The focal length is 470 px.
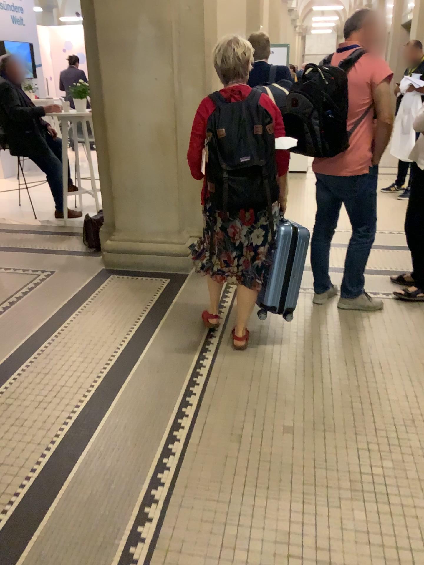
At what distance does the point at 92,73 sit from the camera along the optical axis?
3.35 m

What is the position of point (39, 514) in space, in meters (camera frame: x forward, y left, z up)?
(1.68, 0.62, -0.83)

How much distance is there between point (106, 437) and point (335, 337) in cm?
144

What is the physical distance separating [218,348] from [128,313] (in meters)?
0.74

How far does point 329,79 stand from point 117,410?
6.60 ft

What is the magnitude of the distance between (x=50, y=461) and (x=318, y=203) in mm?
2118

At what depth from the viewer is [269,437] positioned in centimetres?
204

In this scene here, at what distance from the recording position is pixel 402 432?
80.8 inches

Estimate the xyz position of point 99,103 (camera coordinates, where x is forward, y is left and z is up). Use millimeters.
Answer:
(3422, 822, 1284)

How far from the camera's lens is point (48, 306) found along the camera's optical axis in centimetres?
322

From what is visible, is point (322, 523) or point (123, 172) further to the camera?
point (123, 172)

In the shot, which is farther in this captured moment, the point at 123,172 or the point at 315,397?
the point at 123,172

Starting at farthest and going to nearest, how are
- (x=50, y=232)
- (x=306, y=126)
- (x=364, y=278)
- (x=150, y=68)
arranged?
(x=50, y=232)
(x=364, y=278)
(x=150, y=68)
(x=306, y=126)

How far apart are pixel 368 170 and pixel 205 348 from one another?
1432mm

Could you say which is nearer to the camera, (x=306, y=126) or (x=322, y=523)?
(x=322, y=523)

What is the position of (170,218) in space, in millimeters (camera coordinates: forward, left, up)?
(3695, 335, 488)

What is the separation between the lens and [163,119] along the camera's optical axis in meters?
3.39

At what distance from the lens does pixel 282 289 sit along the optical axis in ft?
8.28

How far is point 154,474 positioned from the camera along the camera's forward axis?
185cm

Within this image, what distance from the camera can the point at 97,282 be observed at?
11.9 feet

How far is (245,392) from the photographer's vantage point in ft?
7.65

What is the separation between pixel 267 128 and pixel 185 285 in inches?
65.4

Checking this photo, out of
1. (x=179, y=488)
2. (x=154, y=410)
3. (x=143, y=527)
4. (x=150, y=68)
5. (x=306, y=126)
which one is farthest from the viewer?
(x=150, y=68)
